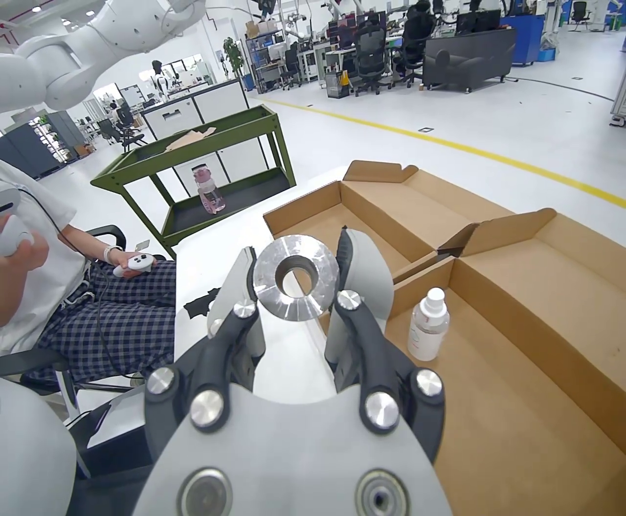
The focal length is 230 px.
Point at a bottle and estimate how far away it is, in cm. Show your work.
Location: (427, 325)
Edge pixels: (410, 321), (448, 327)
Size in the image = √((448 − 410)² + (327 − 321)²) = 38 px
True size ≈ 4.0 cm
Distance = focal length × true size / size in the image = 230 × 4.0 / 38 = 24.2 cm
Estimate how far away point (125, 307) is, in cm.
62.7
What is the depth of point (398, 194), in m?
0.55
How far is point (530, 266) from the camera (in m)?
0.32
